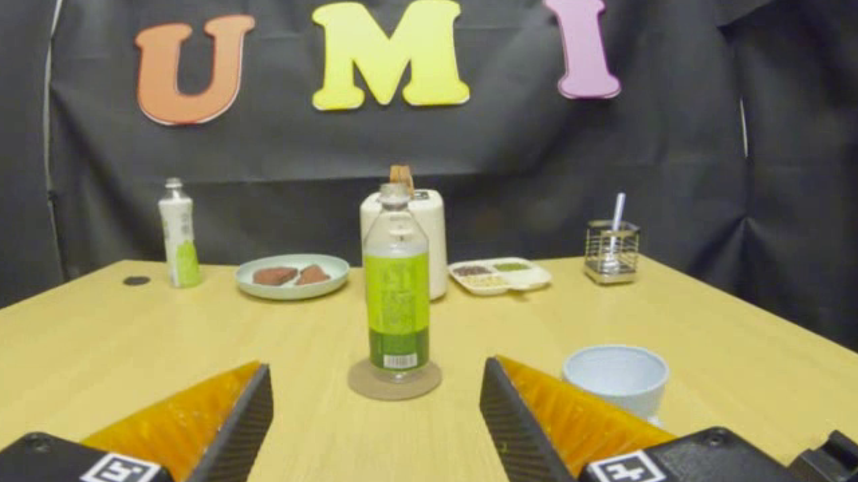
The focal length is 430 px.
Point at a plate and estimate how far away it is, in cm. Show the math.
Pixel: (294, 261)
Edges: (236, 276), (346, 276)
Size in the image = 346 - 236 = 110 px
Physical size ≈ 19.6 cm
Distance = focal length · physical size / size in the image = 430 · 19.6 / 110 = 76.6 cm
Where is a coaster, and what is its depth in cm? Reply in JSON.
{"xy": [377, 388], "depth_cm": 35.4}
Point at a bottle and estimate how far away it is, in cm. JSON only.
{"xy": [396, 244], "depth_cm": 37.7}
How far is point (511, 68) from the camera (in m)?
0.87
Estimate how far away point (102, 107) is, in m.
0.89
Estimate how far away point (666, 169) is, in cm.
85.5
